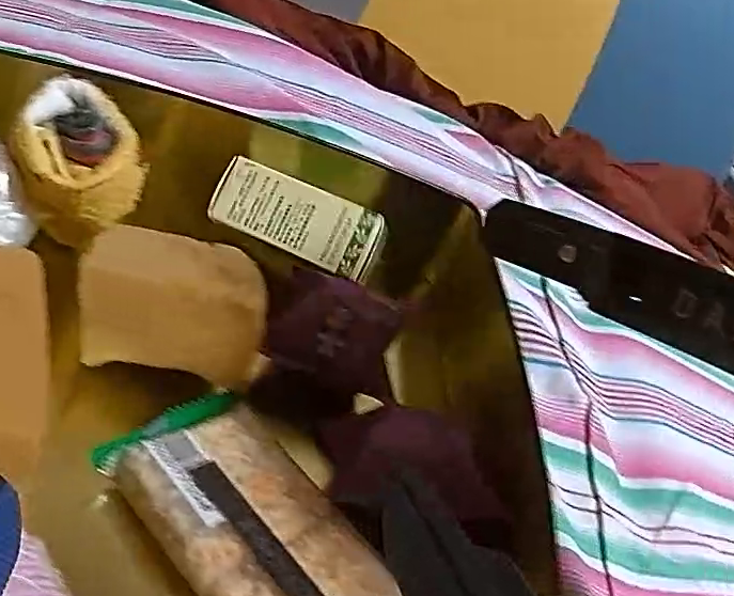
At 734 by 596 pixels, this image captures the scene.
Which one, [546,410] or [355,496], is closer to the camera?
[355,496]

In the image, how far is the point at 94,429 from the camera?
0.198 m

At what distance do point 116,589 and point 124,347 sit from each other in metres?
0.077

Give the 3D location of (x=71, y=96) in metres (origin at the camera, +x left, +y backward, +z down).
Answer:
(0.112, -0.228, -0.080)

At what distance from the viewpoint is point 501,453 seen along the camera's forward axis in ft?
0.730

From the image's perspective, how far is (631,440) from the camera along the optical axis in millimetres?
334

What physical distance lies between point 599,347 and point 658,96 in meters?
0.835

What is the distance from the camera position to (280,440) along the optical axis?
22.9cm

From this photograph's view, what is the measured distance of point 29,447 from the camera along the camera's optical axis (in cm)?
13.0

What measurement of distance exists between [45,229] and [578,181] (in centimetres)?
46.6

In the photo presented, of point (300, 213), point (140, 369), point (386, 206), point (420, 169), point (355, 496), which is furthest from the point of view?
point (420, 169)

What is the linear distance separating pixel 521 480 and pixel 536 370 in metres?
0.123

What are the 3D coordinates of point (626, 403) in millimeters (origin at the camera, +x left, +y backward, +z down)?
(-152, -356, 58)

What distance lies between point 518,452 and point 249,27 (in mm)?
389

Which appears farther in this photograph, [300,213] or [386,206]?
[386,206]

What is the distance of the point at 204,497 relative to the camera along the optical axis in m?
0.171

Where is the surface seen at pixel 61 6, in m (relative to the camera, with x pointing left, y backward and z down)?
(0.216, -0.416, -0.221)

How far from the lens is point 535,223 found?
17.3 centimetres

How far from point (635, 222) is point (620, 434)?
307mm

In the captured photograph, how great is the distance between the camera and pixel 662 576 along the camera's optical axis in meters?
0.266

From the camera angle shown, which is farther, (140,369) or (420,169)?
(420,169)

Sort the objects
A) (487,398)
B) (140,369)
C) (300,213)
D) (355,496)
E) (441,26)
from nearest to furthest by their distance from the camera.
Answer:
(355,496), (140,369), (487,398), (300,213), (441,26)

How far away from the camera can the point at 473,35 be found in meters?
0.966
